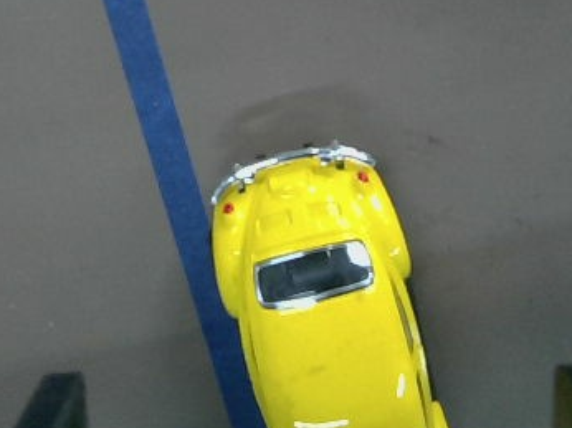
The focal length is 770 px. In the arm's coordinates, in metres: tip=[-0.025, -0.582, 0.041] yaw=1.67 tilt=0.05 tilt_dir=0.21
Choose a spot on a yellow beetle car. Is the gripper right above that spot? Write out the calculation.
Yellow beetle car: pixel (328, 349)
Where the gripper would land: (313, 379)
Gap right in the image ≈ 0.004 m
Gap up in the image ≈ 0.006 m
Image right, in the arm's axes = (cos(yaw), sin(yaw)) = (cos(1.67), sin(1.67)) = (-0.099, 0.995)
Image up, in the arm's axes = (-sin(yaw), cos(yaw)) = (-0.995, -0.099)
Move = gap right · image right + gap up · image up = 0.004 · (-0.099, 0.995) + 0.006 · (-0.995, -0.099) = (-0.006, 0.003) m
Target = tip + move = (-0.025, -0.582) + (-0.006, 0.003) = (-0.031, -0.579) m
Length of the move = √((-0.006)² + 0.003²) = 0.007 m
Lined up (within 0.02 m)? 0.007 < 0.02, so yes
